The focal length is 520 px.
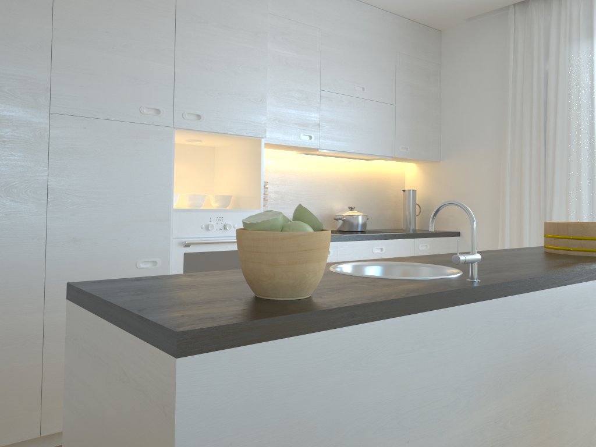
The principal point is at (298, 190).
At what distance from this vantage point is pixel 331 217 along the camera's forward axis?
4.21 m

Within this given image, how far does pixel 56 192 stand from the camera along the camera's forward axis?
235cm

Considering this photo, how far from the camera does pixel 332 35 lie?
3716 mm

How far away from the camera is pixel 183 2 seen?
9.06 ft

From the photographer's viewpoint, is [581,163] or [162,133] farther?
[581,163]

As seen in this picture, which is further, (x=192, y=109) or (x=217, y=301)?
(x=192, y=109)

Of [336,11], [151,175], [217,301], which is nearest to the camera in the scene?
[217,301]

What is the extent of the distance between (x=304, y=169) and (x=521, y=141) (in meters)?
1.65

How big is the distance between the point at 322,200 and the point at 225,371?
3344mm

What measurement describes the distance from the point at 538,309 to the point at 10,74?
2.25m

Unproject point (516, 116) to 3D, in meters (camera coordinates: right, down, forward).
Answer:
(1.65, -0.57, 3.90)

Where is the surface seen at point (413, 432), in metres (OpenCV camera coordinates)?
(0.25, 0.52, 1.12)

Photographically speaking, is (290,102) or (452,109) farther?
(452,109)

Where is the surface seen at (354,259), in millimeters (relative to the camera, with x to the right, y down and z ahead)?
(390, 470, 3542)

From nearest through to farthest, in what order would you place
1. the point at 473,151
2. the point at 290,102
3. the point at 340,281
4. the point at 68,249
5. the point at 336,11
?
the point at 340,281, the point at 68,249, the point at 290,102, the point at 336,11, the point at 473,151

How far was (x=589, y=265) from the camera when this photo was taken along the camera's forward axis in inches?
71.5

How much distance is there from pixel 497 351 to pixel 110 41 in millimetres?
2181

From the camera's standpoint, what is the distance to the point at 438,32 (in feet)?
14.8

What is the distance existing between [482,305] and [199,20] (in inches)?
86.6

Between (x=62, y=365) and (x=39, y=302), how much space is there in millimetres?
315

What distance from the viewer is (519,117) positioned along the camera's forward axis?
3.89 m

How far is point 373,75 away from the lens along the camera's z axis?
3.98 meters

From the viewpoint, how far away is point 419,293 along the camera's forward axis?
117 centimetres
